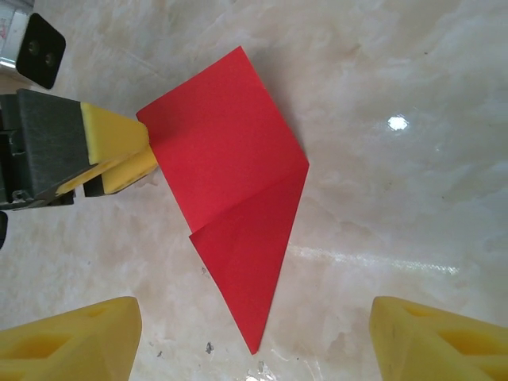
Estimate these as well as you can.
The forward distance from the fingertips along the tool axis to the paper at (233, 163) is 130 mm.
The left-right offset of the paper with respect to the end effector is 14 mm left.
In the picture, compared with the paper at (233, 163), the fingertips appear lower.
